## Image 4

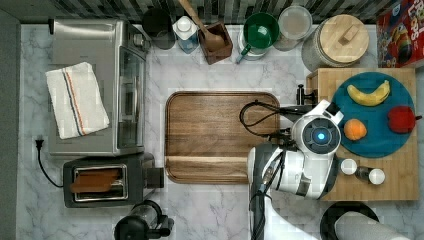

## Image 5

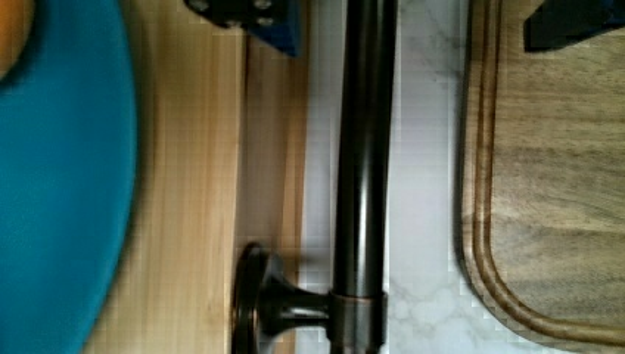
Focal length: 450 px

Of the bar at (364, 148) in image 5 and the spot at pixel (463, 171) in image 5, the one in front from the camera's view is the bar at (364, 148) in image 5.
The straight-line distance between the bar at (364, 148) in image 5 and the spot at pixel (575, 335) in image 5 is 159 mm.
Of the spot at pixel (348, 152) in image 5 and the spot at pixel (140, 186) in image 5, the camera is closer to the spot at pixel (140, 186) in image 5.
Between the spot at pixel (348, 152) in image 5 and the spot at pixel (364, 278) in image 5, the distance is 51 mm.
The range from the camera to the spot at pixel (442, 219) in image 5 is 265 mm.
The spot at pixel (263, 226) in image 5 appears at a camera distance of 213 mm.
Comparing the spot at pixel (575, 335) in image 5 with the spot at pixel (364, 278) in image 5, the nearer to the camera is the spot at pixel (364, 278) in image 5.
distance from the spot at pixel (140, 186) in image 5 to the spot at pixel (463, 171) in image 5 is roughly 171 mm
